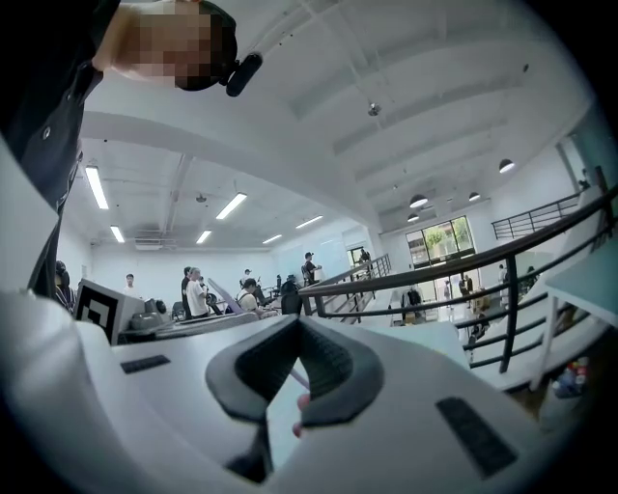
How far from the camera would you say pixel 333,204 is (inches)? 91.8 inches
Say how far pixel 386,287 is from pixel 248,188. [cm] 368.7 centimeters
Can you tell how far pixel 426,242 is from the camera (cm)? 500.5 centimeters
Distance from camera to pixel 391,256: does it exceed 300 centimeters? yes
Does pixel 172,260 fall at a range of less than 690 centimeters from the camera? yes
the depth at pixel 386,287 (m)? 0.830 meters
